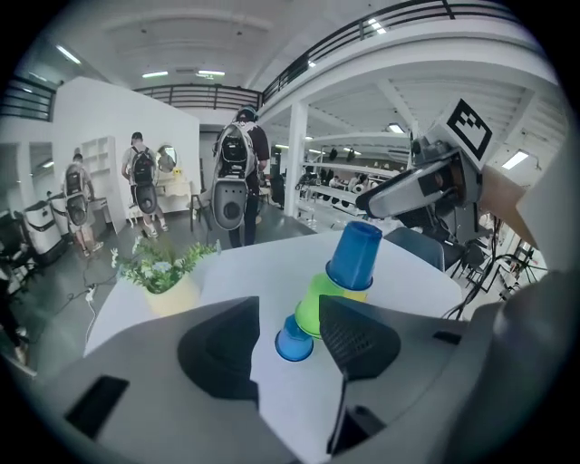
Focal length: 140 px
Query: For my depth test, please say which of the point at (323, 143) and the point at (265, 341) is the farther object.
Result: The point at (323, 143)
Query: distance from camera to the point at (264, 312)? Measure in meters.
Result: 0.28 metres
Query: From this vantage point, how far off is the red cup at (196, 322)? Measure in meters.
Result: Can't see any red cup
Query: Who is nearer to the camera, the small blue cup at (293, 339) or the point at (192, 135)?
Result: The small blue cup at (293, 339)
